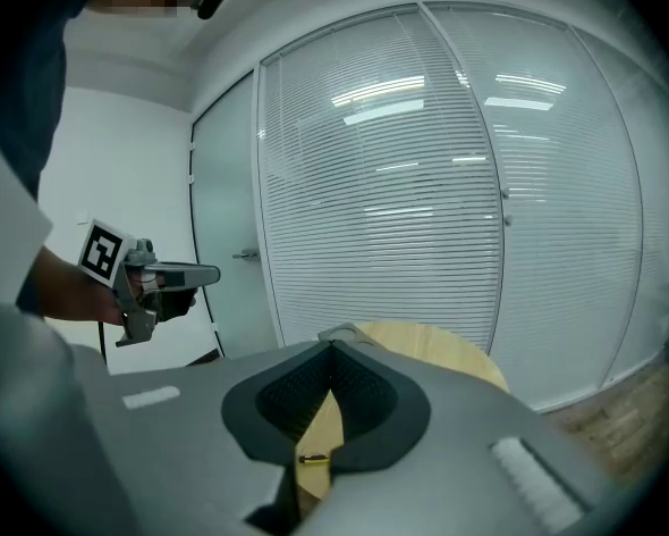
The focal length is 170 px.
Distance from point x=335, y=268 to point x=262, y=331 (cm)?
Approximately 75.8 cm.
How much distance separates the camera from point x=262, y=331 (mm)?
Approximately 1132 mm.
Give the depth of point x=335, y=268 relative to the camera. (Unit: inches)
Approximately 31.4 in.
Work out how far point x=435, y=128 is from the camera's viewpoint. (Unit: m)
Approximately 0.491 m.
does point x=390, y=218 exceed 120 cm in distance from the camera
No.
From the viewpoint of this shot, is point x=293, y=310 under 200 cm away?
Yes.
